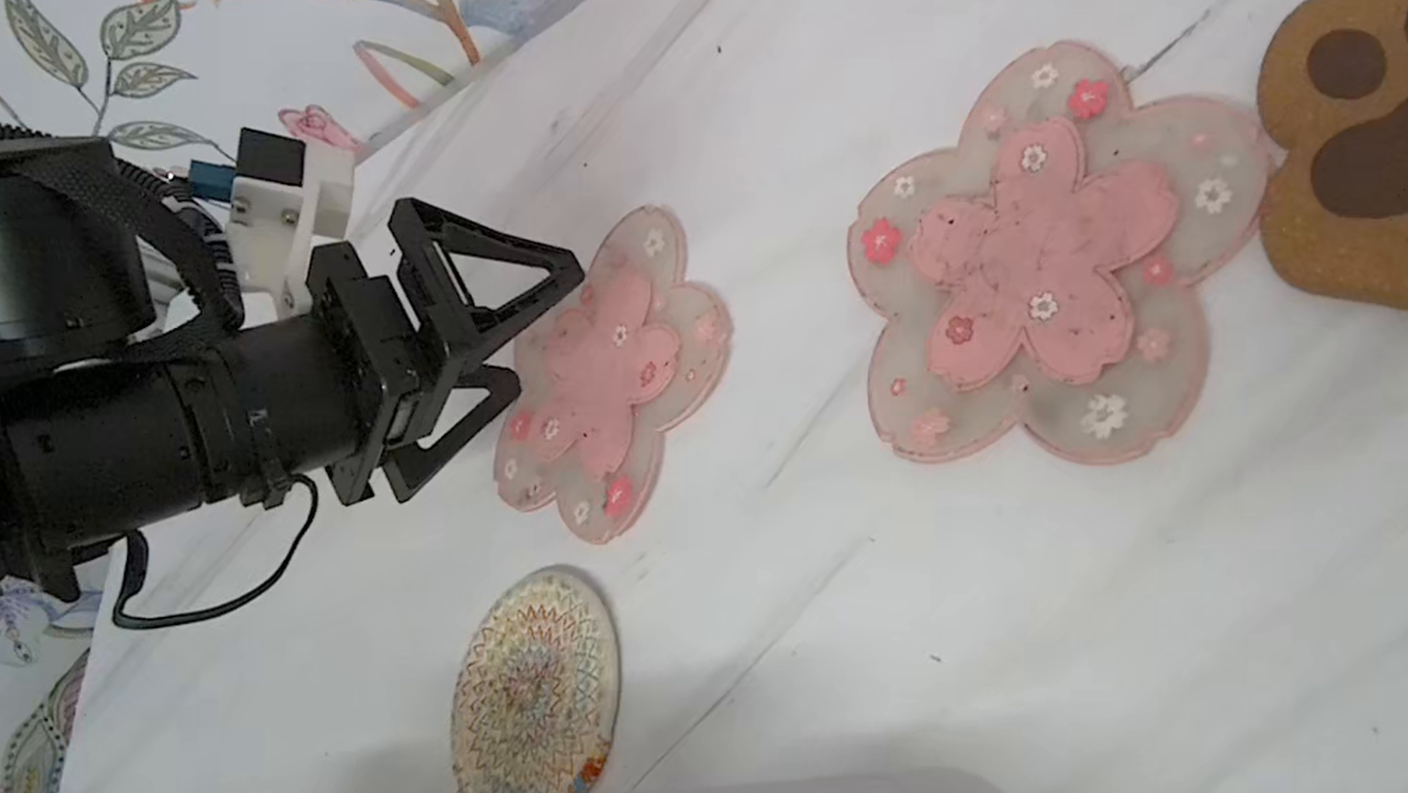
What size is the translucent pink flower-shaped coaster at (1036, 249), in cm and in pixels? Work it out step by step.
True size ≈ 14.0 cm
Edges: (981, 446), (1107, 57)
Size in the image = sqrt((1107 - 981)^2 + (446 - 57)^2) = 409 px
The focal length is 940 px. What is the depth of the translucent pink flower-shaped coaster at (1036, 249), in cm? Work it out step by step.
Distance = focal length * true size / size in the image = 940 * 14.0 / 409 = 32.2 cm
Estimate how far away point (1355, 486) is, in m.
0.255
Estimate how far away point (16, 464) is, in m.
0.295
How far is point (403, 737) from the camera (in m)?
0.462
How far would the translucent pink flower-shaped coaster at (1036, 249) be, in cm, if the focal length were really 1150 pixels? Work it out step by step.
Distance = focal length * true size / size in the image = 1150 * 14.0 / 409 = 39.4 cm
